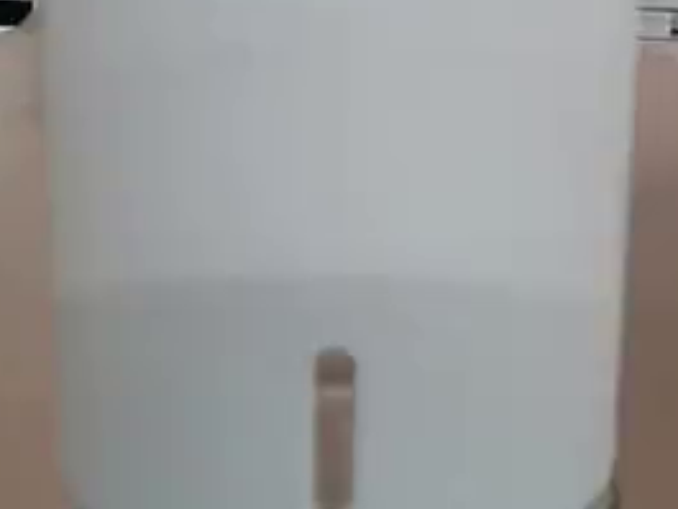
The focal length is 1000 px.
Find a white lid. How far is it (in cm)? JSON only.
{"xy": [339, 47], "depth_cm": 9.0}
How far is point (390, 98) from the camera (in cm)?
9.1
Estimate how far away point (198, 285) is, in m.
0.094
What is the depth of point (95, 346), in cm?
10.1
